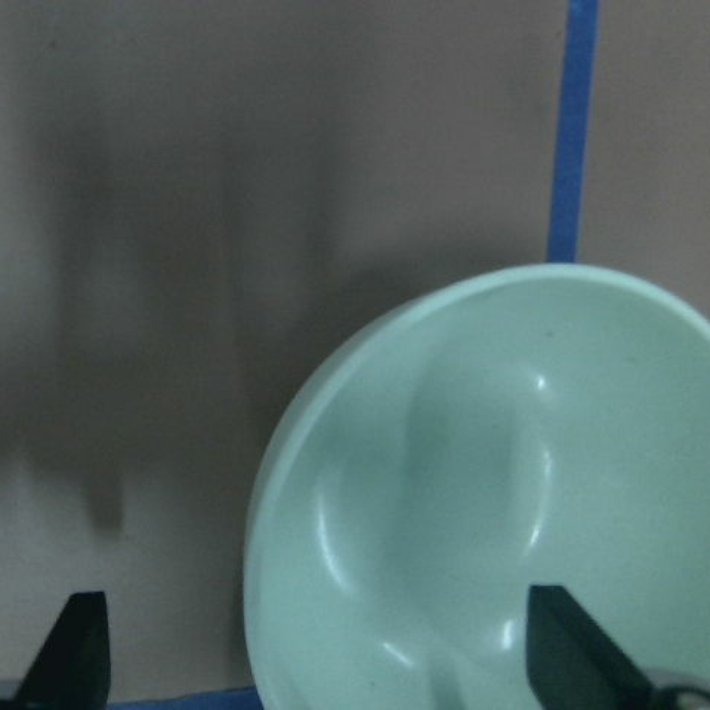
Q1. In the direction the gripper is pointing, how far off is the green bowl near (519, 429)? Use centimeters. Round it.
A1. Approximately 4 cm

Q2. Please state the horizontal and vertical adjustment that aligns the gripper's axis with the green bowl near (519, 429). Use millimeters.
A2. Right by 63 mm, then up by 32 mm

